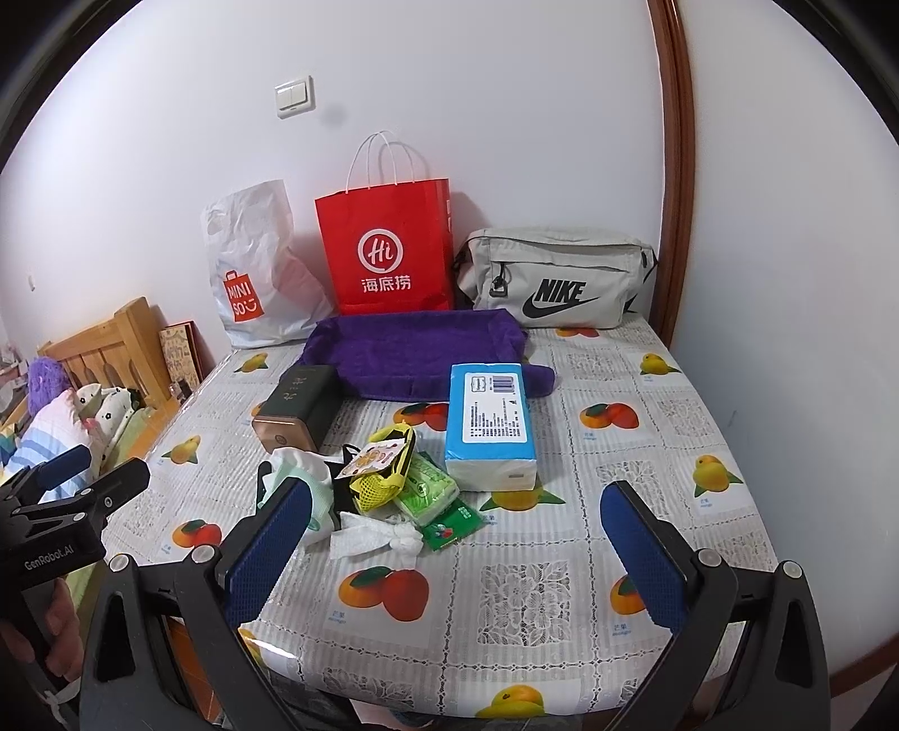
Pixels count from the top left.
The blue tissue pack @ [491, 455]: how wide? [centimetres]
8.6 cm

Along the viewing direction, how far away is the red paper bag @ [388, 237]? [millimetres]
565 mm

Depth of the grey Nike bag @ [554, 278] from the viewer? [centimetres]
57.4 cm

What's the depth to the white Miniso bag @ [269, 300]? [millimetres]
559 mm

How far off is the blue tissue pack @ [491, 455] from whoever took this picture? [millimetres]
320 mm

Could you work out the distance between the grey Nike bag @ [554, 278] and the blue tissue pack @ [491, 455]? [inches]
15.1 in

